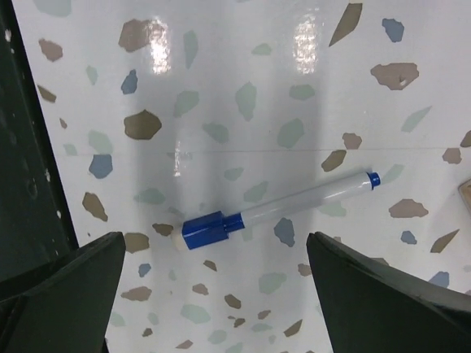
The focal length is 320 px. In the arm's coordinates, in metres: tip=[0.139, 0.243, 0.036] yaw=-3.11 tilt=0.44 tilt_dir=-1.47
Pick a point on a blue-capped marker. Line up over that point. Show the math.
Blue-capped marker: at (207, 229)
Where the gripper would land: (216, 211)
Error right in the picture: about -0.004 m
Error up in the picture: about -0.008 m
Picture right, in the arm's axes = (cos(yaw), sin(yaw)) = (cos(-3.11), sin(-3.11)) = (-1.000, -0.032)
Picture up, in the arm's axes = (-sin(yaw), cos(yaw)) = (0.032, -1.000)
Move = error right * picture right + error up * picture up = -0.004 * (-1.000, -0.032) + (-0.008) * (0.032, -1.000) = (0.004, 0.008) m
New position = tip + move = (0.139, 0.243) + (0.004, 0.008) = (0.143, 0.251) m
Length of the move = sqrt(0.004^2 + 0.008^2) = 0.009 m
Already lined up (within 0.02 m)? 0.009 < 0.02, so yes
